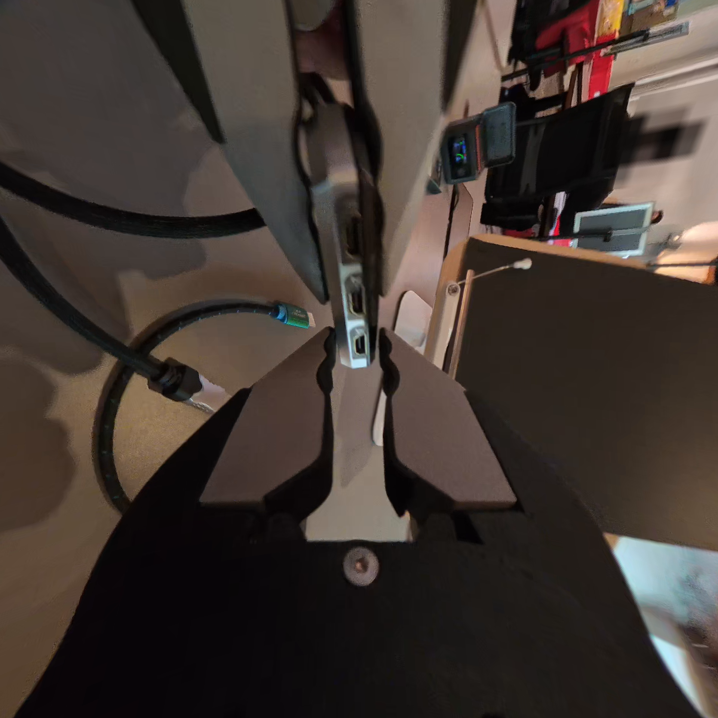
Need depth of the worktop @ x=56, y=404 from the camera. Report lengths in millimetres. 151
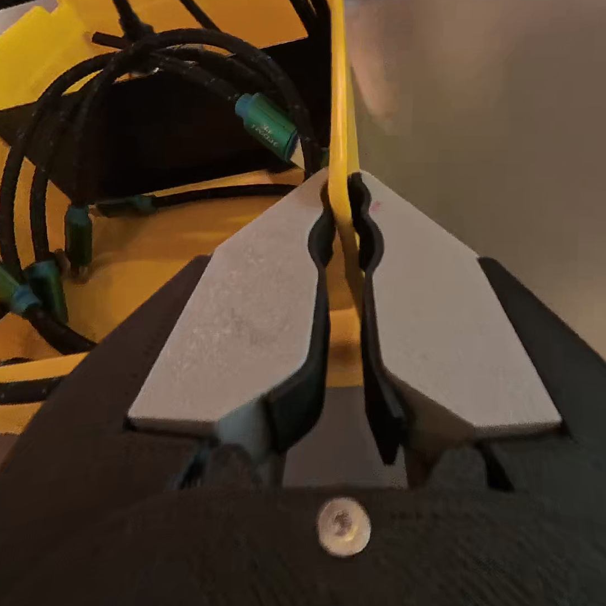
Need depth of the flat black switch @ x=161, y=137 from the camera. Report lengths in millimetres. 248
